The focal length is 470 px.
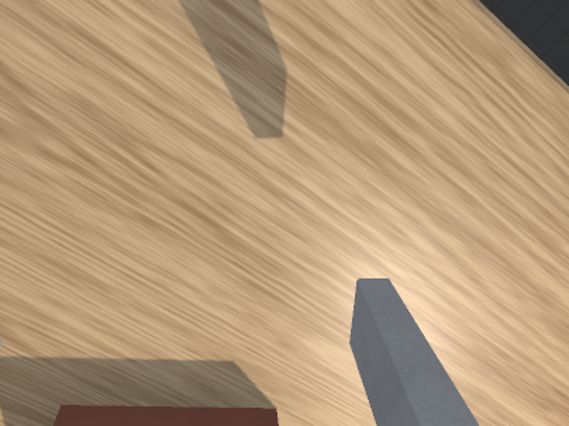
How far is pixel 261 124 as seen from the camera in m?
0.149

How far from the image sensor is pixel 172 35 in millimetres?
134

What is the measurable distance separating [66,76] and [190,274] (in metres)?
0.080

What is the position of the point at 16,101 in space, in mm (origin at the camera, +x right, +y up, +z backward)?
(-82, 34, -136)

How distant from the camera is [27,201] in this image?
152 millimetres

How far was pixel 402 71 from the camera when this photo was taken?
0.147 metres

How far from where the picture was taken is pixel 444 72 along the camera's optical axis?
0.488ft

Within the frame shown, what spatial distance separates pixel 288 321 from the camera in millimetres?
187

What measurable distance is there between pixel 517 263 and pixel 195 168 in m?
0.124

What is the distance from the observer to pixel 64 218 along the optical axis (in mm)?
156

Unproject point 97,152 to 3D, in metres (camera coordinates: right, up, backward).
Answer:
(-0.060, 0.020, -0.147)

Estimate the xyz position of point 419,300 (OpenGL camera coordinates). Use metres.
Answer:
(0.051, -0.033, -0.189)

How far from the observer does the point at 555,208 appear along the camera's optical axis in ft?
0.578

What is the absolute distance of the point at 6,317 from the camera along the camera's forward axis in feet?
0.565
